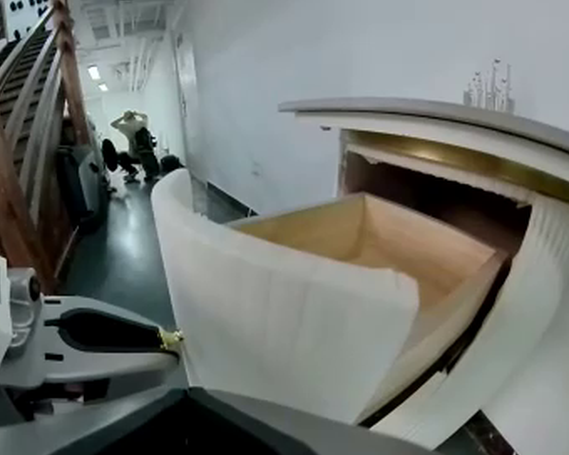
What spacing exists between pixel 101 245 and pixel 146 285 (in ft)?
2.40

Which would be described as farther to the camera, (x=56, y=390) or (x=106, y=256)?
(x=106, y=256)

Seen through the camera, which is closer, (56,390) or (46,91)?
(56,390)

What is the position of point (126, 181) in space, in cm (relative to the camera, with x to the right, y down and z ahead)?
(-233.1, -78.3, 333.2)

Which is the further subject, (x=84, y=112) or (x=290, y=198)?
(x=84, y=112)

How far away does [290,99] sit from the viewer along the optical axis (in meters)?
1.29

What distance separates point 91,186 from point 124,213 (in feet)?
1.70

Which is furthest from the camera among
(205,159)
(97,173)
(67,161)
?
(205,159)

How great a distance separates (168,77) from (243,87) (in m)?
2.66

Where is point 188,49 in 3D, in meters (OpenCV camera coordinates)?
(-0.926, -2.081, 2.506)

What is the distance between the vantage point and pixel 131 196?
8.722 ft

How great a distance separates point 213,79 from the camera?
82.13 inches

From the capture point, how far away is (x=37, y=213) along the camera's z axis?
0.88 m

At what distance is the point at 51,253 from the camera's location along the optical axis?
3.158ft

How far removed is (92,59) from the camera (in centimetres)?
329.1

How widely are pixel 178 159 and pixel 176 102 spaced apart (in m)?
0.98

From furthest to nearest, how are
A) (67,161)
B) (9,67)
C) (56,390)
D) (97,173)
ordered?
(97,173), (67,161), (9,67), (56,390)

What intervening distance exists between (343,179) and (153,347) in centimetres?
37.4

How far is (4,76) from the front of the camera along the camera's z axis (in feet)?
1.71

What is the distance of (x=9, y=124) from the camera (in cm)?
59.3

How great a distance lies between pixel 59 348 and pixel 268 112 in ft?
5.17

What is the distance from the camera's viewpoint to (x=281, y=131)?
1424mm

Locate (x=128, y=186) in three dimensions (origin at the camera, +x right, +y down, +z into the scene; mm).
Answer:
(-2117, -643, 3065)
